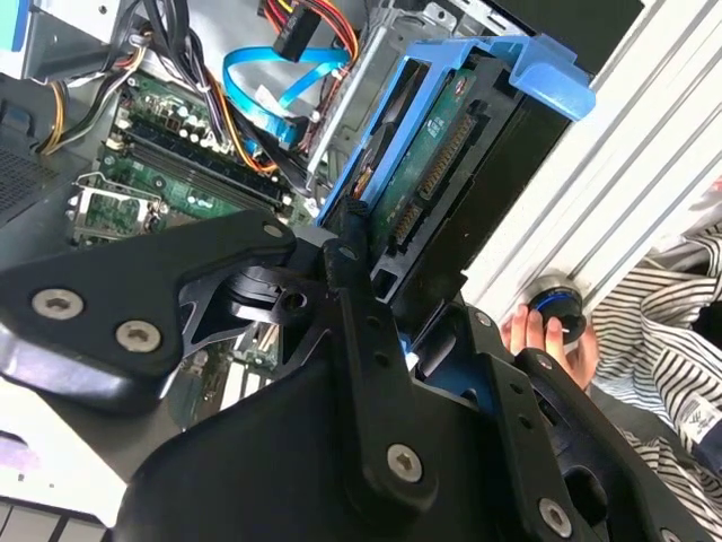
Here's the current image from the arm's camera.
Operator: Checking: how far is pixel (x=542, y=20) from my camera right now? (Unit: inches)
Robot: 8.3 inches
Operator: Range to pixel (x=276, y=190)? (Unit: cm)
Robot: 39.3 centimetres
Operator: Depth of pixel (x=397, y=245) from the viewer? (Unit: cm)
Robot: 12.6 centimetres
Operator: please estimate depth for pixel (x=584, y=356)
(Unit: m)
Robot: 0.498 metres
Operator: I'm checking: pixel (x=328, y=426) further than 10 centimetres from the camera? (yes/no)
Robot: no
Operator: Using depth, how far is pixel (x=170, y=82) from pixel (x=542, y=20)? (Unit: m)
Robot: 0.286 metres
